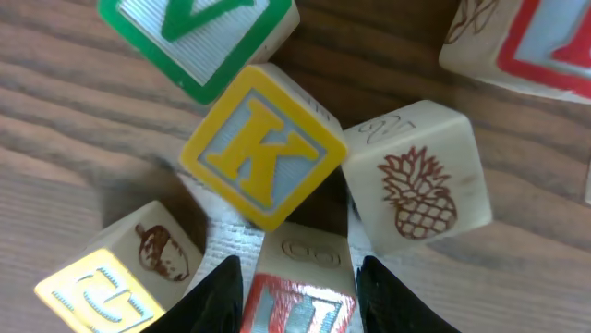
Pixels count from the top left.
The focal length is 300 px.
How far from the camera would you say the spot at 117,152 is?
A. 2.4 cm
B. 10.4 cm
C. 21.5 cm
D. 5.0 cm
B
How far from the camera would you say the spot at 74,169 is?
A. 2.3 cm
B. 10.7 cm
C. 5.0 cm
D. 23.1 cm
B
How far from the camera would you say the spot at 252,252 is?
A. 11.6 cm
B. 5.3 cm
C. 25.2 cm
A
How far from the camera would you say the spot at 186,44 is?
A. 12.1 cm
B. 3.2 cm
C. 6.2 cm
C
